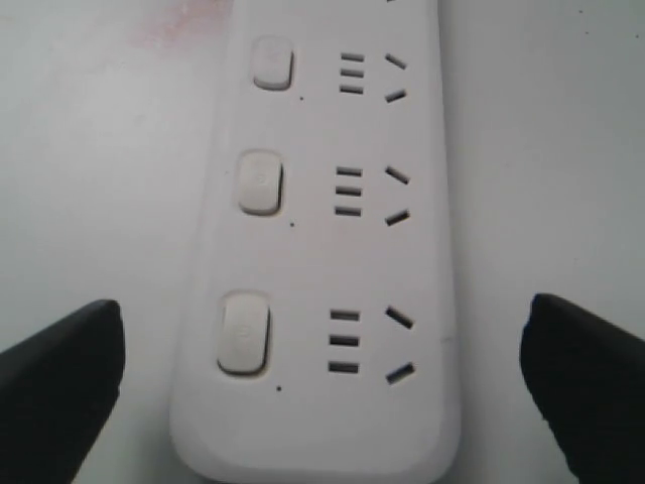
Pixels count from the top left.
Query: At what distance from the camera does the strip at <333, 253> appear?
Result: around 13.0 cm
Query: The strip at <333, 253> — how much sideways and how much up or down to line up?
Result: 0.2 cm to the right; 1.8 cm up
